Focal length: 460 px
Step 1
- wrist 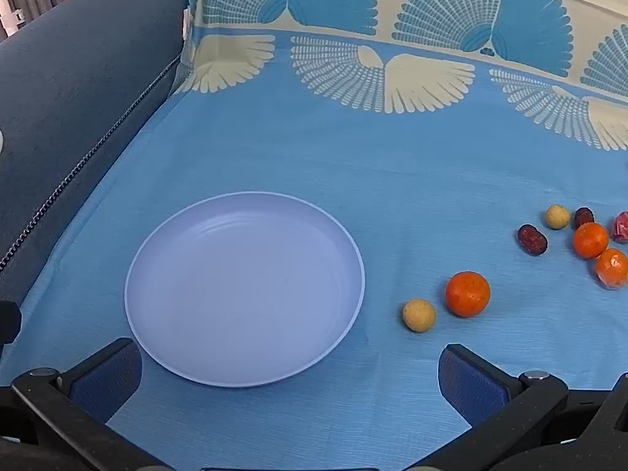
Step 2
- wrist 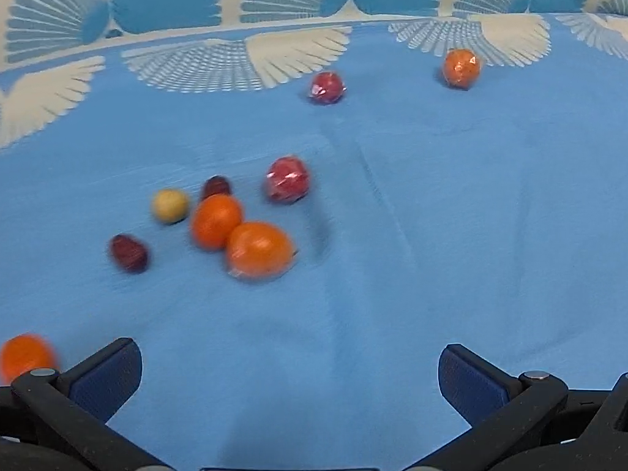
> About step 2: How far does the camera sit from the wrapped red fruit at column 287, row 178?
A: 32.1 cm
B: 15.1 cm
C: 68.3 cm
A: 32.1 cm
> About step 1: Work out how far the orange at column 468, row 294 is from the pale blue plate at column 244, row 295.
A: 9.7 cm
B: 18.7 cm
B: 18.7 cm
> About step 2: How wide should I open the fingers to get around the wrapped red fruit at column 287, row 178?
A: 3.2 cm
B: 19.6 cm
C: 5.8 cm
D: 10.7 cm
A: 3.2 cm
